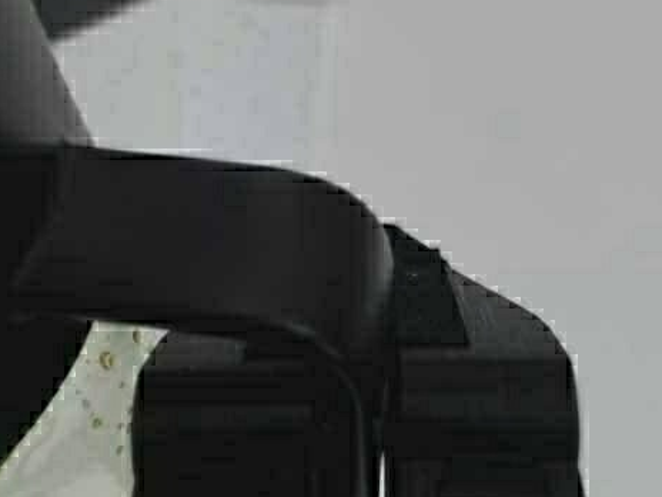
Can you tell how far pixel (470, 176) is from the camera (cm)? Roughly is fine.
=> 50 centimeters
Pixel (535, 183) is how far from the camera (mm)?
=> 501 millimeters
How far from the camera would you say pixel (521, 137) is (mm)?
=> 495 millimeters
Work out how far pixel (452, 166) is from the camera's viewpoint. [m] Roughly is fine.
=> 0.50 meters
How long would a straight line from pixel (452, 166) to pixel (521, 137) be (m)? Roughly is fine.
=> 0.04 meters
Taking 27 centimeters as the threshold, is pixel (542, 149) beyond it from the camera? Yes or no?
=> yes
